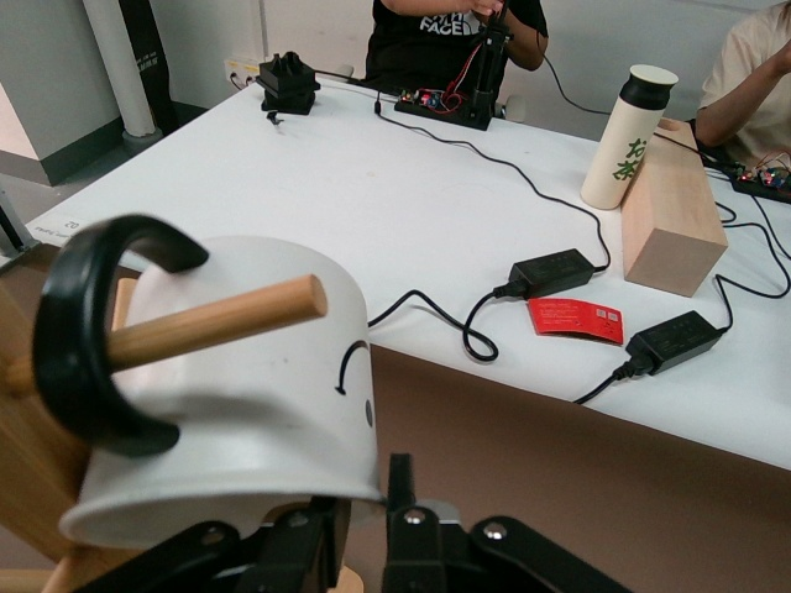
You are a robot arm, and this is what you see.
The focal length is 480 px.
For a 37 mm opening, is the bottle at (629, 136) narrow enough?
No

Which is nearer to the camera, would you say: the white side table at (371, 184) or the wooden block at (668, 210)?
The wooden block

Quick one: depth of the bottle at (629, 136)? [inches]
About 27.9 in

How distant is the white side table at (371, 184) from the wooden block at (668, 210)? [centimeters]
About 43.2 cm

